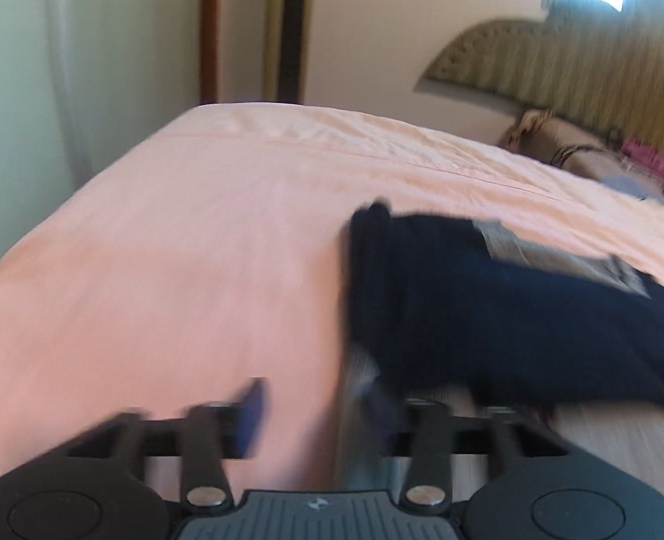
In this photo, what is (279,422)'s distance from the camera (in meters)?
0.159

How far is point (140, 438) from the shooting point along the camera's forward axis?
7.3cm

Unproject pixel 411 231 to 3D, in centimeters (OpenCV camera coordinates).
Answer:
(5.4, -2.6, 25.3)

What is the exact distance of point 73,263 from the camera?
0.213 metres

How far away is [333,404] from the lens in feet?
0.555

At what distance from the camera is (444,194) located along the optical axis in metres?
0.355

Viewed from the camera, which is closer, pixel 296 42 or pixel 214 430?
pixel 214 430

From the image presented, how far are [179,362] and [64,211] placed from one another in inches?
7.70

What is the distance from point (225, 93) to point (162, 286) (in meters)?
1.177

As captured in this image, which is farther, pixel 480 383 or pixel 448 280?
pixel 448 280

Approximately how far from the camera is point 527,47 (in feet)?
3.198

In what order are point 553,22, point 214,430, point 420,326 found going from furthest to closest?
point 553,22, point 420,326, point 214,430

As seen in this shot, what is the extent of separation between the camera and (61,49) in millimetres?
426

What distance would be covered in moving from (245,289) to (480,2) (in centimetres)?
124.3

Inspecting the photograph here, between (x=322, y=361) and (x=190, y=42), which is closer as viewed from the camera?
(x=322, y=361)

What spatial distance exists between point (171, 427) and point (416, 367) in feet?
0.371

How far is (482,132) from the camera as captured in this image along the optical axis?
3.958 ft

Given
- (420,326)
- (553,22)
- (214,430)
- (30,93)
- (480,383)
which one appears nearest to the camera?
(214,430)

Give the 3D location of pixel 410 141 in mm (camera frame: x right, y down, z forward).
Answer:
(101, -166, 458)

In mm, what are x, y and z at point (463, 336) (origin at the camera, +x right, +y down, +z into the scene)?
(64, 32, 175)

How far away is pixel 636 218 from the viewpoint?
17.56 inches

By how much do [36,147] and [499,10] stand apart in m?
1.296

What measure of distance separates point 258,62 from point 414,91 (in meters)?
0.527
